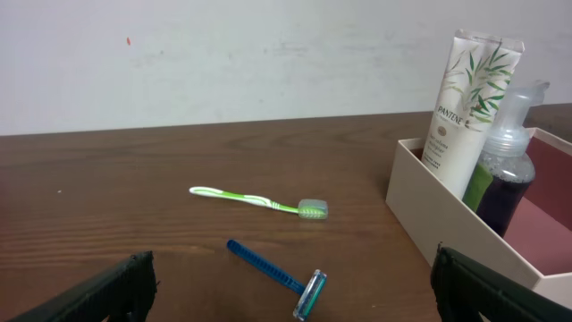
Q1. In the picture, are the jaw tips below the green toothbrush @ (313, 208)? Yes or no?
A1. Yes.

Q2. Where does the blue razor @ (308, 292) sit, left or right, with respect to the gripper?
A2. The blue razor @ (308, 292) is positioned to the gripper's right.

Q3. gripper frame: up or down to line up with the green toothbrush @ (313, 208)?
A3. In gripper coordinates, pointing straight at the green toothbrush @ (313, 208) requires the gripper to move down.

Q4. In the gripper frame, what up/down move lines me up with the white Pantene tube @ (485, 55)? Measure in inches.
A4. In the end effector's frame, the vertical correction needed to align with the white Pantene tube @ (485, 55) is 1.9 in up.

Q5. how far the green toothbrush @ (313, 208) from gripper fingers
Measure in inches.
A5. The green toothbrush @ (313, 208) lies roughly 10.3 in from the fingertips.

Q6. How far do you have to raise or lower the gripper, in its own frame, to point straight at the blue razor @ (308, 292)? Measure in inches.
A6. The TCP, moving up or down in the gripper's own frame to center on the blue razor @ (308, 292), needs to go 5.7 in down.

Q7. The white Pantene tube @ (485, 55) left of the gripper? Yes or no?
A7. No.

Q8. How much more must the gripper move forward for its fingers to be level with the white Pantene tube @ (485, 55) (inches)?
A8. The remaining forward travel before the fingers are even with the white Pantene tube @ (485, 55) is 7.0 in.

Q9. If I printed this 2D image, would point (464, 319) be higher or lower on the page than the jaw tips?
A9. Point (464, 319) is lower in the 2D image.

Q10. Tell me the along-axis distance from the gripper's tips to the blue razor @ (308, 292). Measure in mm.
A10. The forward offset of the blue razor @ (308, 292) from the gripper's fingertips along the tool axis is 110 mm.

